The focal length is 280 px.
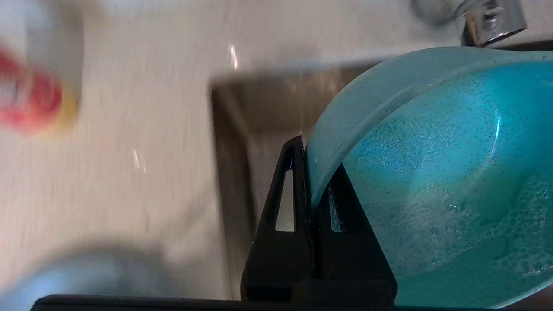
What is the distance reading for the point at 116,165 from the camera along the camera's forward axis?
0.256 metres

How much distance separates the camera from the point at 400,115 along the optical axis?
0.131 m

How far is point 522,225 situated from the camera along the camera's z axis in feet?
0.421

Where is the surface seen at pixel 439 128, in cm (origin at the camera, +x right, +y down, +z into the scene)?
(7.8, -1.4, 13.4)

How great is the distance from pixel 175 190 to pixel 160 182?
0.050ft

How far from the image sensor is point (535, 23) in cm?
28.8

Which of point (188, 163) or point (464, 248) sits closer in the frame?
point (464, 248)

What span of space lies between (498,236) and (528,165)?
3.6 cm

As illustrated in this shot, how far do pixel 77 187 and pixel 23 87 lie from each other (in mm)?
91

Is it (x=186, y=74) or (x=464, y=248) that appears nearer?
(x=464, y=248)

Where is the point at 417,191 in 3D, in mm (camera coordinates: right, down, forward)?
(75, 17, 148)

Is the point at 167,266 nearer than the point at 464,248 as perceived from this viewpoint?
No

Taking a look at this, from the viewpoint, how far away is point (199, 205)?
250 mm

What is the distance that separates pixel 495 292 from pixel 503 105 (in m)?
0.085

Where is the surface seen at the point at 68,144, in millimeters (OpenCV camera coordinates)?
(-196, -13, 259)

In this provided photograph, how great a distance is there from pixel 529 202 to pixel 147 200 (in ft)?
0.868

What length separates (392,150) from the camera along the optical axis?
0.462 ft

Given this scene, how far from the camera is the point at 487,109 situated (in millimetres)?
127

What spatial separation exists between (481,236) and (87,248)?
288 millimetres

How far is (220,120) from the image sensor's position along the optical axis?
0.281m

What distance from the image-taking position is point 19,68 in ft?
0.703
